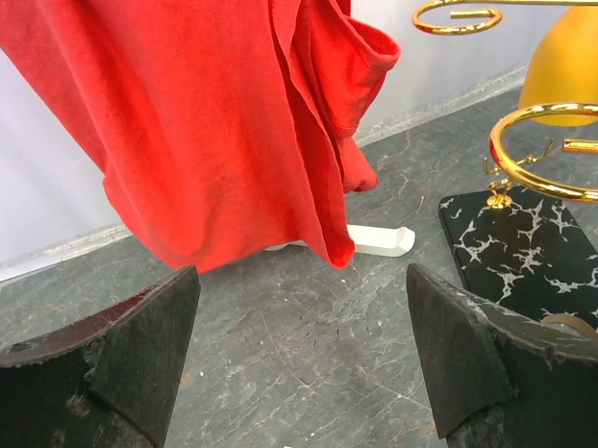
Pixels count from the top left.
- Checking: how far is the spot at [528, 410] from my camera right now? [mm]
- 67 millimeters
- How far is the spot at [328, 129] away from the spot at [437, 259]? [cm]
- 26 centimeters
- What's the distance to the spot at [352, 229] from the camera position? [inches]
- 19 inches
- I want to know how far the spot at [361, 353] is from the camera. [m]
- 0.39 meters
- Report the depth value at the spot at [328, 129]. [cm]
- 26 centimeters
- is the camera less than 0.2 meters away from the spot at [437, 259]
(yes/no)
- No
